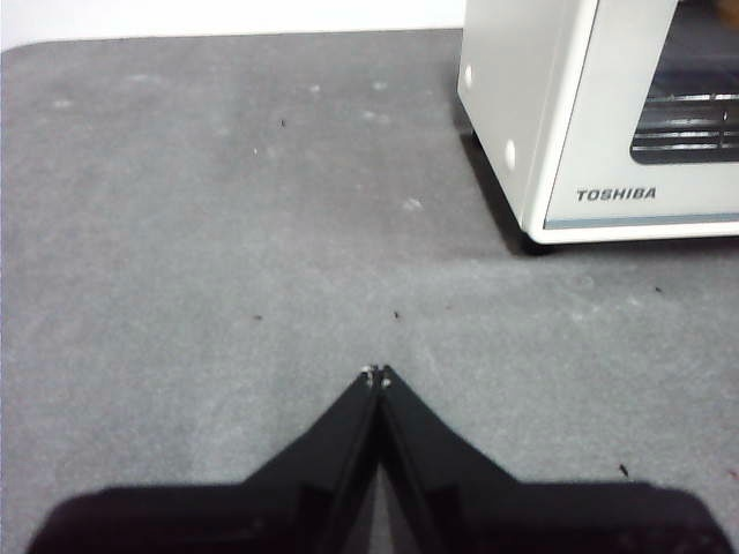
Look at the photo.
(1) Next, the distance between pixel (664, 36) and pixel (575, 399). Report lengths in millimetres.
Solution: Close to 157 mm.
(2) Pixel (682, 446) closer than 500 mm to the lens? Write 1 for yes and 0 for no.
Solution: 1
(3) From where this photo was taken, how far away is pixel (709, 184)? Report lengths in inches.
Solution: It's roughly 10.5 in from the lens.
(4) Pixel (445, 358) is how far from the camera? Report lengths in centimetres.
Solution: That's 25.4 cm.
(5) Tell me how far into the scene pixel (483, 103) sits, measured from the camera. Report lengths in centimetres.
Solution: Roughly 35.6 cm from the viewpoint.
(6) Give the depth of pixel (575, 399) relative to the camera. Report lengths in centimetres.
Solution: Its depth is about 23.5 cm.
